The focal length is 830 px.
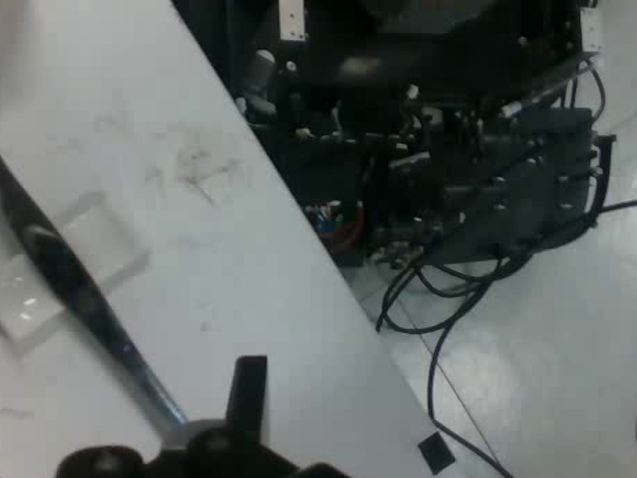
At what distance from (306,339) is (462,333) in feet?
3.17

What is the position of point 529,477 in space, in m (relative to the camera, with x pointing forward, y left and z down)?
(1.341, -0.335, 0.379)

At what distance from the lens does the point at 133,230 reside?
0.37m

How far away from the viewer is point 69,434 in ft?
1.22

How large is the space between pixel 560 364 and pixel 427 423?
1.02 m

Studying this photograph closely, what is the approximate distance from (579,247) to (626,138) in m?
0.20

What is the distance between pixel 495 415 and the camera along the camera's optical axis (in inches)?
52.58

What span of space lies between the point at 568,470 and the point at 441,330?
310mm

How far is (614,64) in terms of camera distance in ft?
4.69

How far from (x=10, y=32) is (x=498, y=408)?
1.11 m

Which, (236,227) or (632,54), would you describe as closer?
(236,227)

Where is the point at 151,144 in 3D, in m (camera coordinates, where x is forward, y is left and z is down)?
(0.392, 0.079, -0.045)

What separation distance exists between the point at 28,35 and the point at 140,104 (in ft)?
0.19

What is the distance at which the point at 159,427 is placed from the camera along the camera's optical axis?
38.1 centimetres

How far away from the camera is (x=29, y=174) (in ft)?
1.23

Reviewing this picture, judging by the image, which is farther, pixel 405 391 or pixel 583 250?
pixel 583 250

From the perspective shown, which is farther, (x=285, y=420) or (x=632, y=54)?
(x=632, y=54)

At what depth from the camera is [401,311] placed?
4.271 feet

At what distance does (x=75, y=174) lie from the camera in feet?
1.25

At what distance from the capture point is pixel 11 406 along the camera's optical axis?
1.199 ft

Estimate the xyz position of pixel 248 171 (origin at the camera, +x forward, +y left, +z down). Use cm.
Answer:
(40.3, 3.4, -3.3)
